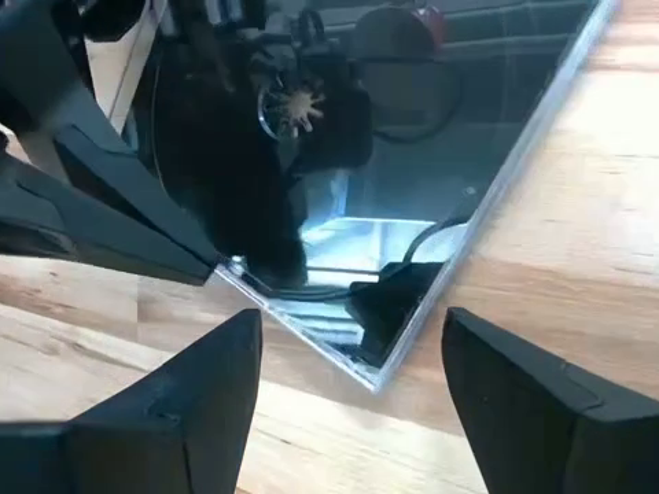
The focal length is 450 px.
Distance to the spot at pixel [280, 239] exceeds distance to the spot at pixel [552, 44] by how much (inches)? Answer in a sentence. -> Subtracting the depth of the spot at pixel [552, 44] from that of the spot at pixel [280, 239] gives 1.5 in.
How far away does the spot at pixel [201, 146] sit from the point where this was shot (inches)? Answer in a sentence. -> The spot at pixel [201, 146] appears at a camera distance of 6.4 in.
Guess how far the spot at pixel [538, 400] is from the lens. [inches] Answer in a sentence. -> The distance between the lens and the spot at pixel [538, 400] is 2.7 in.
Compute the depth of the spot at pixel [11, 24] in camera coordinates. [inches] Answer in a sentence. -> Looking through the camera, the spot at pixel [11, 24] is about 4.0 in away.
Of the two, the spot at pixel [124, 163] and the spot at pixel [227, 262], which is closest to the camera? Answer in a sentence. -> When the spot at pixel [124, 163] and the spot at pixel [227, 262] are compared by distance to the camera, the closer is the spot at pixel [124, 163].
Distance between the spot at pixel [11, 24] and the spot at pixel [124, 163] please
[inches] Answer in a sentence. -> The straight-line distance between the spot at pixel [11, 24] and the spot at pixel [124, 163] is 1.6 in.
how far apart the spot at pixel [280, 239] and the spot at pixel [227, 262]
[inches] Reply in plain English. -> Straight-line distance, the spot at pixel [280, 239] to the spot at pixel [227, 262]: 0.9 in.
